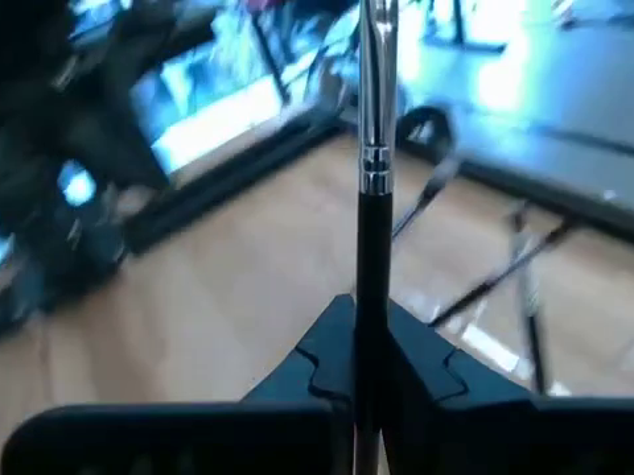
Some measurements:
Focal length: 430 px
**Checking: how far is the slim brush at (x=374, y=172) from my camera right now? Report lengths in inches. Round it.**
3

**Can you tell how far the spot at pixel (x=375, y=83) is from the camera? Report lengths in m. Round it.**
0.07

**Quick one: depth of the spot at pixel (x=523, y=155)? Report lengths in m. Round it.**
1.83

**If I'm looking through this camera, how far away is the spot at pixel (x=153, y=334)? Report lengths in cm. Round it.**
39

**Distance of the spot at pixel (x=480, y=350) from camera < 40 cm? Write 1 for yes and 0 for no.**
1

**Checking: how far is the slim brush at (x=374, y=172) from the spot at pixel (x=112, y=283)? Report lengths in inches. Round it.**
18

